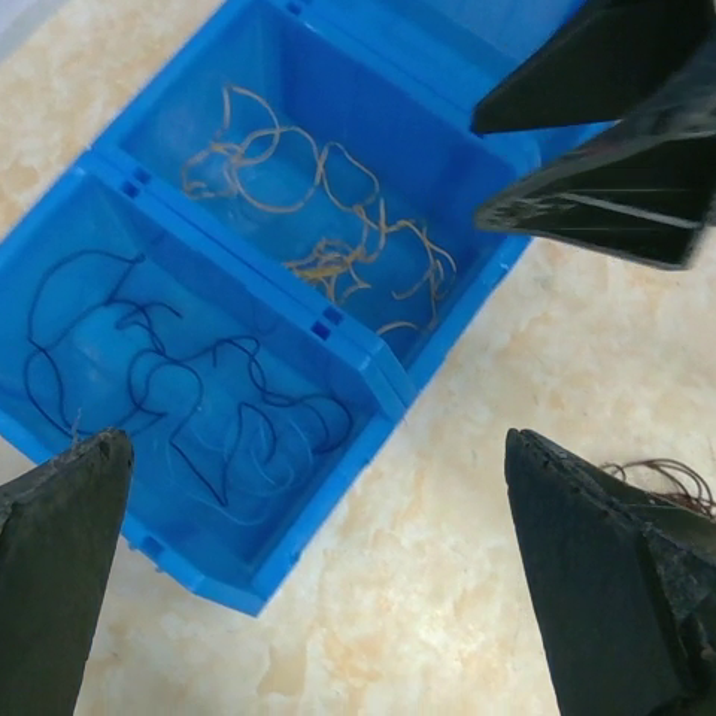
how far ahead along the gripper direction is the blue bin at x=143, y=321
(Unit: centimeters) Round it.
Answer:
23 centimeters.
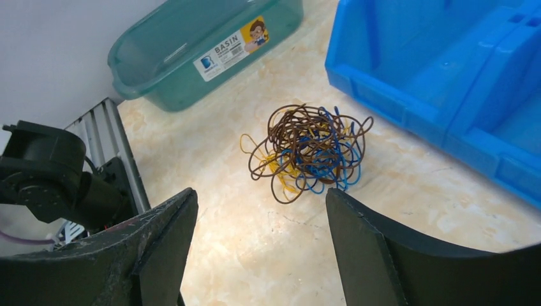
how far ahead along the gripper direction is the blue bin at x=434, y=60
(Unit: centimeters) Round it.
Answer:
22 centimeters.
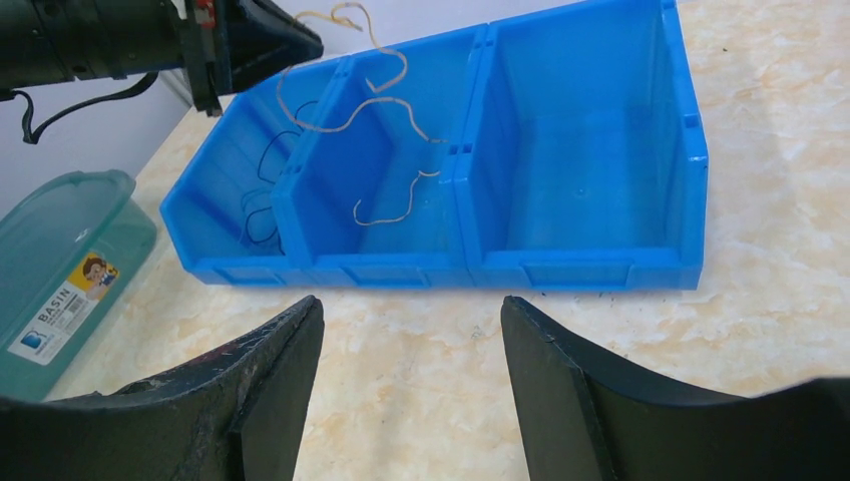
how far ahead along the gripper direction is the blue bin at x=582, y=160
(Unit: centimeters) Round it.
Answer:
25 centimeters.
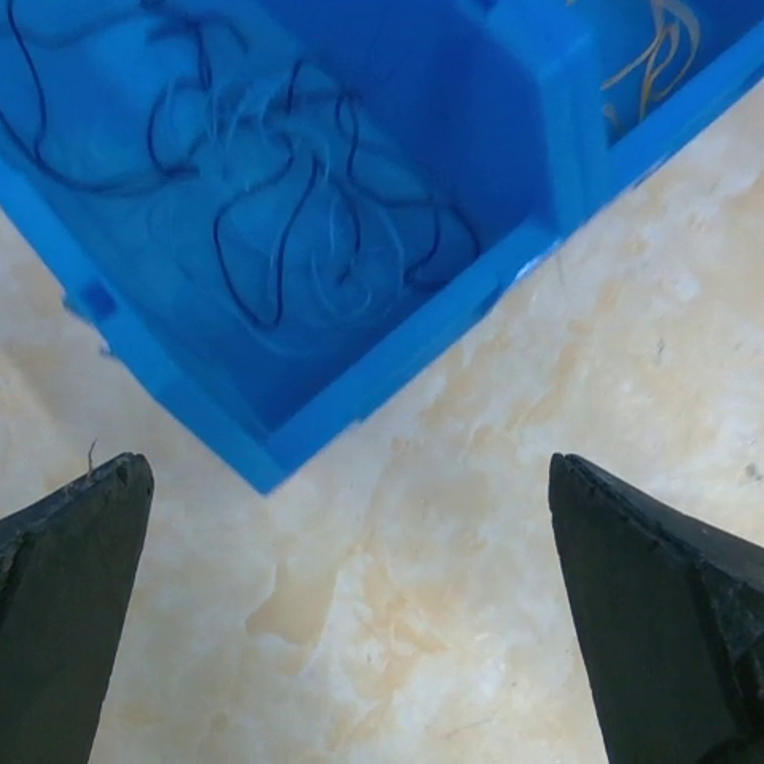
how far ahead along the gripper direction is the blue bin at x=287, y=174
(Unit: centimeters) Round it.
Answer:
18 centimeters.
